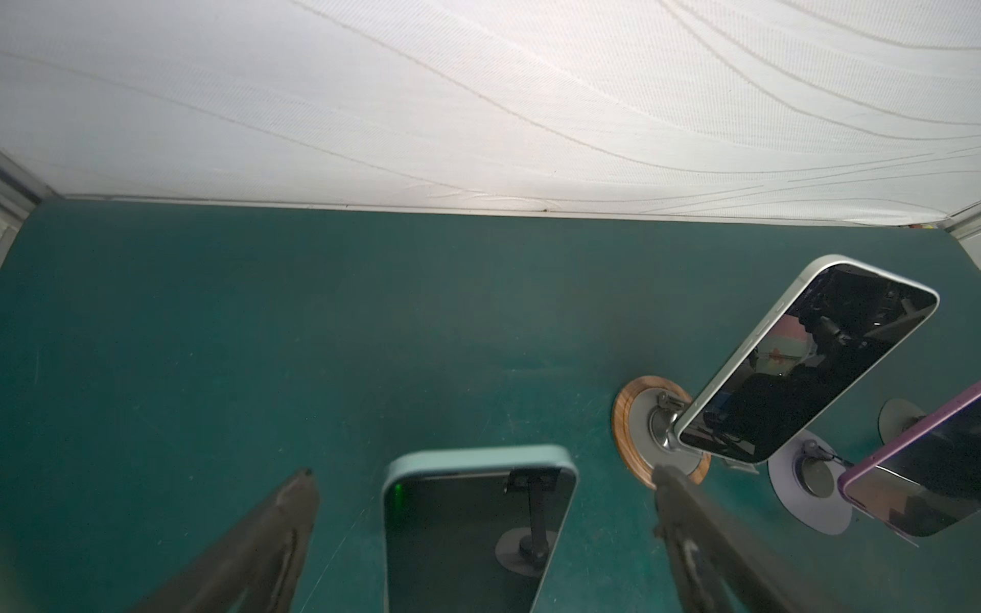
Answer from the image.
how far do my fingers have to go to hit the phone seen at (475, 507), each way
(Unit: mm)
Left 3 millimeters; down 30 millimeters; forward 17 millimeters
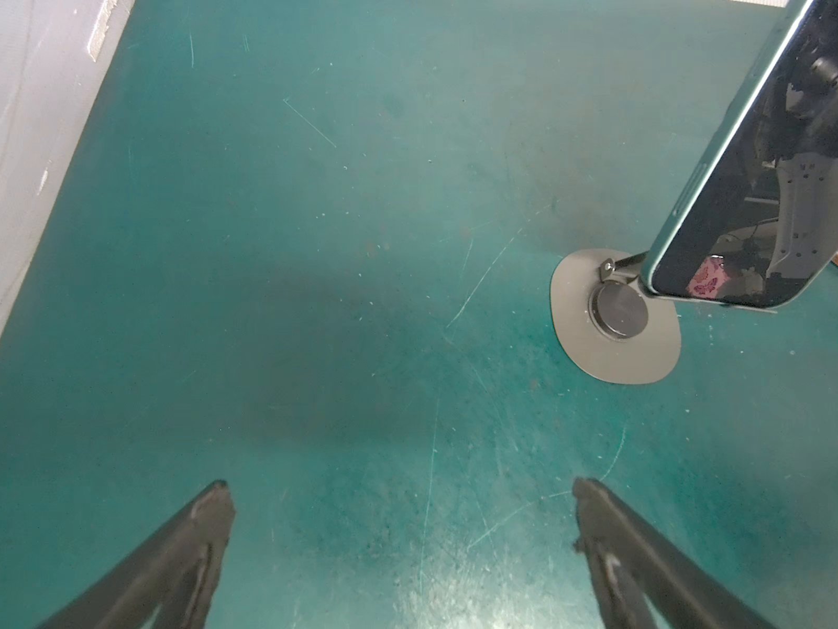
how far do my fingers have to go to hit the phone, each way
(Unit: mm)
Right 146 millimeters; up 77 millimeters; forward 71 millimeters
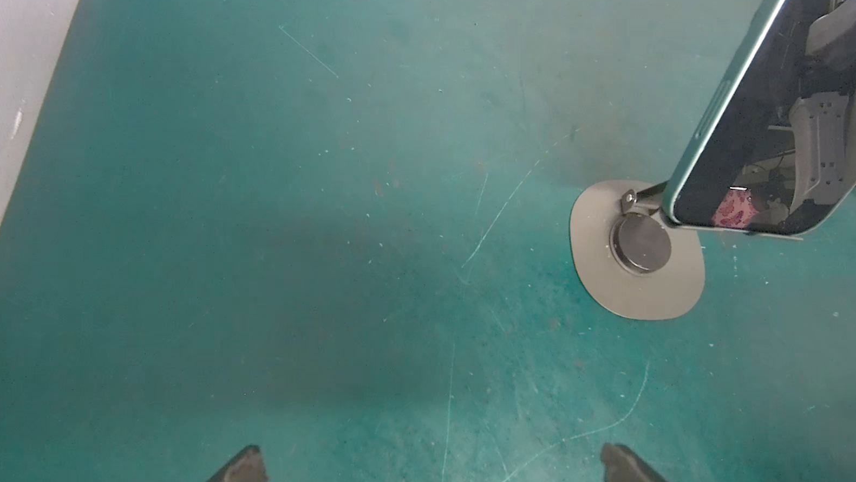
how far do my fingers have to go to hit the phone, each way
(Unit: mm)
Right 137 millimeters; up 93 millimeters; forward 72 millimeters
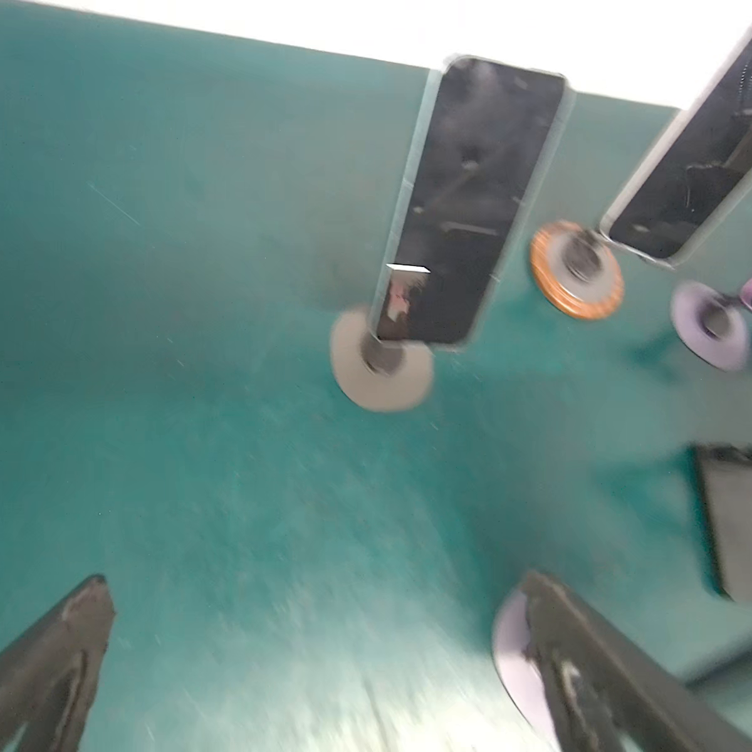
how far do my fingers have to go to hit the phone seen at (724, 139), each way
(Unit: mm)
Right 277 millimeters; up 88 millimeters; forward 251 millimeters
